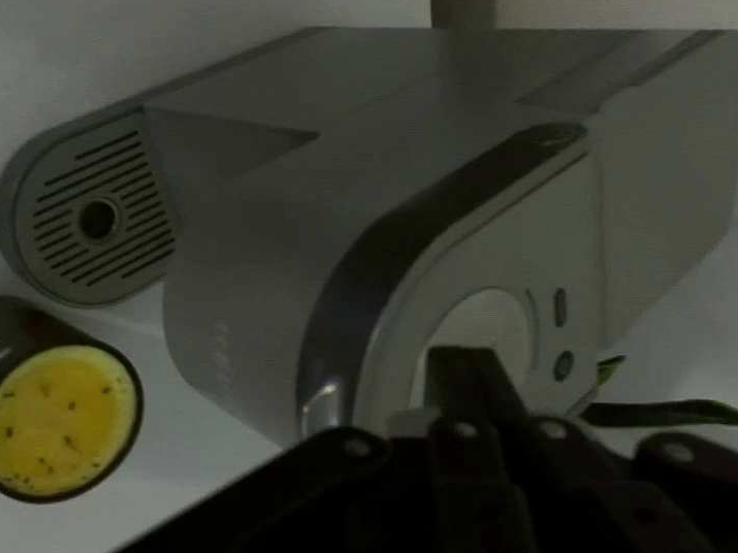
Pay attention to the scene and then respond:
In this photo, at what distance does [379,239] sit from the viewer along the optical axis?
24.0 centimetres

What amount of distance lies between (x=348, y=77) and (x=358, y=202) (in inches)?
6.96

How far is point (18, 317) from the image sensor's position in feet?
1.375

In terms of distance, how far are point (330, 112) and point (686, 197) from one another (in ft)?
0.576

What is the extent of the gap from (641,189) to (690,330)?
1.719 feet

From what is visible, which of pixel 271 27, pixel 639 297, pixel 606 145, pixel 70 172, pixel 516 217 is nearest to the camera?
pixel 516 217

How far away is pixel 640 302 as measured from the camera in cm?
35.5

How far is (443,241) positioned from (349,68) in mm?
231

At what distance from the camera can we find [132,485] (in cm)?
54.5

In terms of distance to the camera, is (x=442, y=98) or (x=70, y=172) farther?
(x=70, y=172)

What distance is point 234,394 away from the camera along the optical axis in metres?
0.274

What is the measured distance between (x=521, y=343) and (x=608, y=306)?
2.94 inches

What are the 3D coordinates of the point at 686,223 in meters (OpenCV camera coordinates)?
(0.155, -0.026, 0.380)

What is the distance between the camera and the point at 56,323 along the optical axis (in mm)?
419

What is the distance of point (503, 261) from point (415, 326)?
0.145 feet

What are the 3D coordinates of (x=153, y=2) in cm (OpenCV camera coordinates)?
(-13.4, -17.0, 47.5)

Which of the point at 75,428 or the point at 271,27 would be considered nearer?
the point at 75,428

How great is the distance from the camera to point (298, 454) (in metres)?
0.116

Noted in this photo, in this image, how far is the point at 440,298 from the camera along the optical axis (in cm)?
23.5

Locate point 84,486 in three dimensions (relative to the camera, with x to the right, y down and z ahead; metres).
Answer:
(-0.158, 0.117, 0.408)

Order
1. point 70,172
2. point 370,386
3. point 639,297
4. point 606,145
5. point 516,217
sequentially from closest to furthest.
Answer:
point 370,386
point 516,217
point 606,145
point 639,297
point 70,172

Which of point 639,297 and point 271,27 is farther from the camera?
point 271,27

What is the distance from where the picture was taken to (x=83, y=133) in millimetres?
439
